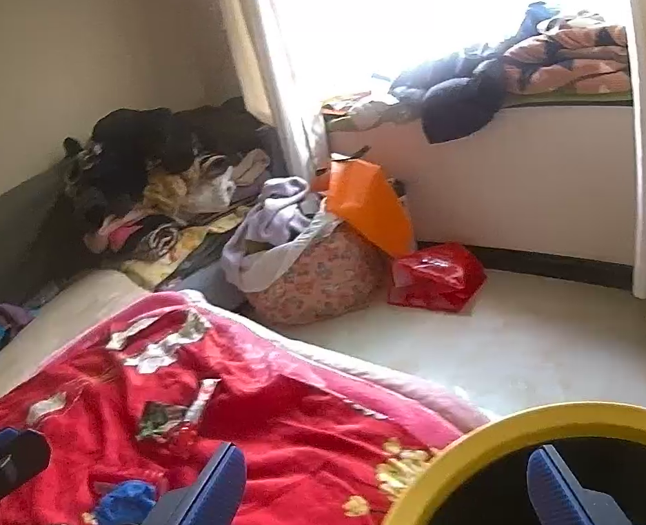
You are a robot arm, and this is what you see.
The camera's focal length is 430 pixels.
Between point (335, 304) and point (591, 180), the one lying at greater depth is point (335, 304).
Point (212, 355) lies at a distance from point (498, 180) of about 126 centimetres.
The Euclidean distance from point (591, 180) to point (482, 338) measures 64 centimetres.
